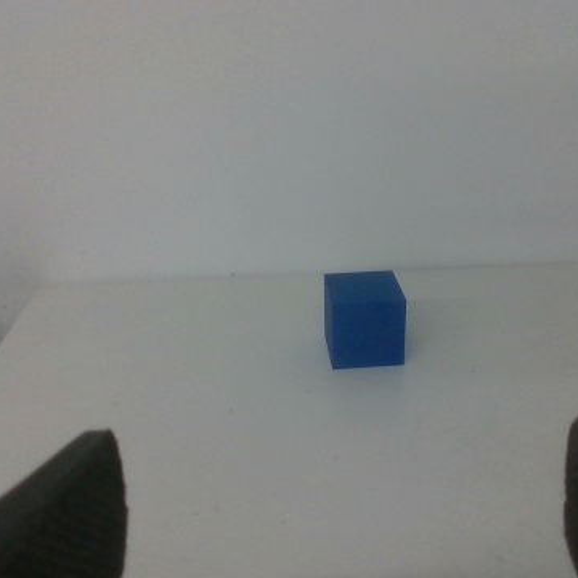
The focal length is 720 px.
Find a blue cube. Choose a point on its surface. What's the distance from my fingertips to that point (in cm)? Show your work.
Where the fingertips would meet: at (358, 467), depth ~ 11.9 cm
Blue cube: at (366, 321), depth ~ 48.8 cm
Forward = object depth - fingertip depth = 48.8 - 11.9 = 36.9 cm
Right of the fingertips ~ 1.7 cm
Down from the fingertips ~ -0.9 cm
Total distance = sqrt(forward**2 + right**2 + down**2) = sqrt(36.9**2 + 1.7**2 + (-0.9)**2) = 37.0 cm
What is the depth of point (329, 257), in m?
0.658
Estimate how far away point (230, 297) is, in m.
0.623
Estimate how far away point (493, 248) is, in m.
0.660
